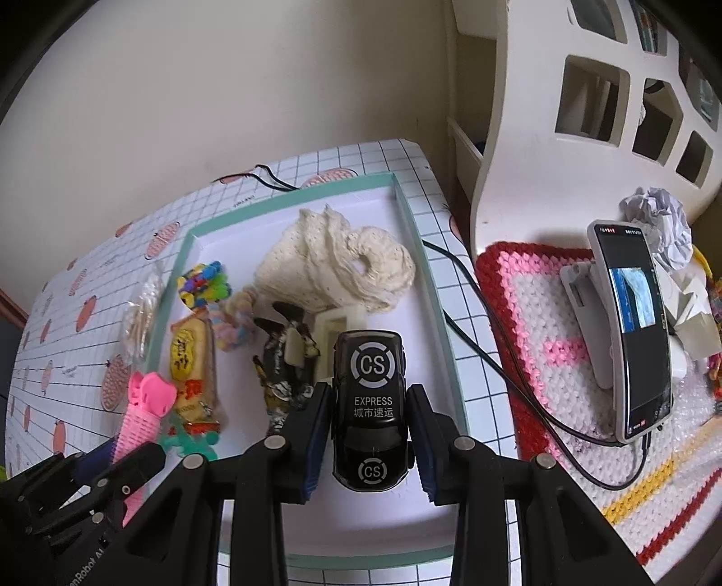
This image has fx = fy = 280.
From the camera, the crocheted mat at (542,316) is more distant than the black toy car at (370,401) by 4 in.
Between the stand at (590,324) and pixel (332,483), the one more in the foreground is pixel (332,483).
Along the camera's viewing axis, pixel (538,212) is 8 in out.
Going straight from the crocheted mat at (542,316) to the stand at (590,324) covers 2 in.
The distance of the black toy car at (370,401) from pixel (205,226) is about 11 in.
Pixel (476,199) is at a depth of 8 in.
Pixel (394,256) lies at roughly 8 in from the camera.
